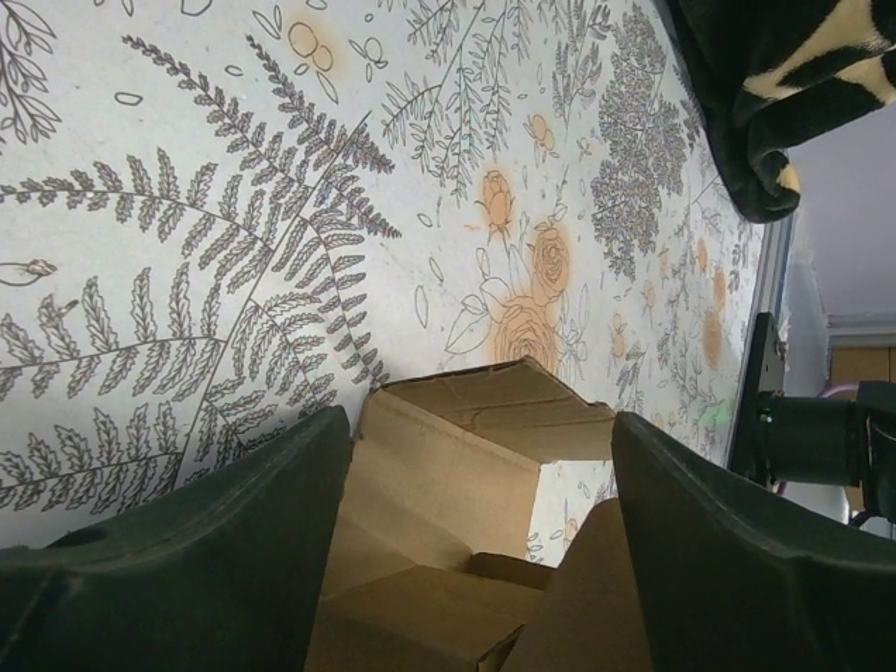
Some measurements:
Input: Does forward motion of 5.5 cm put the gripper's fingertips on the far side of the point level with the flowered table cover at <255, 204>?
Output: yes
Input: quick one: gripper goes right, does it move toward the cloth at <803, 64>?
Output: yes
Input: Which way, left or right, should the cloth at <803, 64> be dragged across the image to reach the box at <434, 595>?
Output: left
Input: For the cloth at <803, 64>, the stationary target, which direction must the flowered table cover at <255, 204> be moved horizontally in the image?
Output: right
Input: Will moving the gripper forward by 52 cm undershoot the cloth at <803, 64> at the fingertips?
Output: no
Input: is the cloth at <803, 64> farther from the camera than the box at <434, 595> or closer? one word please
Output: farther
Input: Considering only the image's vertical axis, to reach the cloth at <803, 64>, which way does the flowered table cover at <255, 204> need to move?
Output: up
